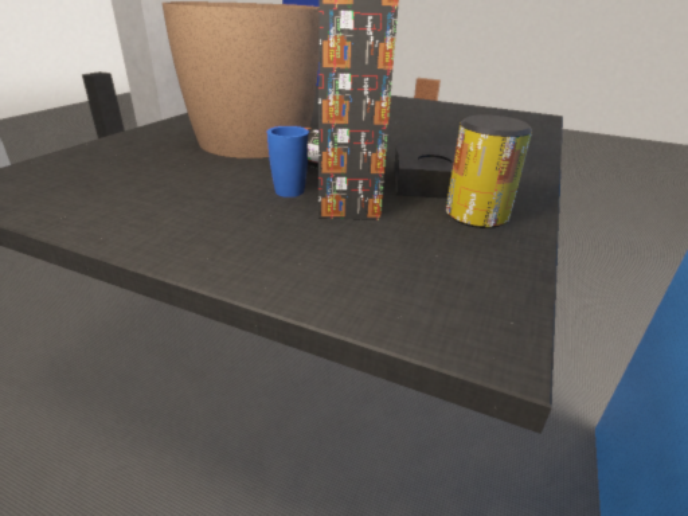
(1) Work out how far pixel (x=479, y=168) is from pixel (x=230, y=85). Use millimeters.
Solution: 359mm
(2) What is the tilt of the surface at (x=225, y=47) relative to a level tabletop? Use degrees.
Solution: 87 deg
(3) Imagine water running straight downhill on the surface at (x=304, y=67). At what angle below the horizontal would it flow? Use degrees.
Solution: 85 deg
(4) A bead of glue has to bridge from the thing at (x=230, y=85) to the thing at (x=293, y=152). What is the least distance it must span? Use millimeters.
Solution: 100mm
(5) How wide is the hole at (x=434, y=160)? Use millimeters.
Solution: 45mm
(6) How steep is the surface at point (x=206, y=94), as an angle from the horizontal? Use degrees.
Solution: 83 deg
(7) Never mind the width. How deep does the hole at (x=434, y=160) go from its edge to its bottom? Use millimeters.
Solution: 4mm
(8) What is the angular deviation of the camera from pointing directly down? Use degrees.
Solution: 58 deg
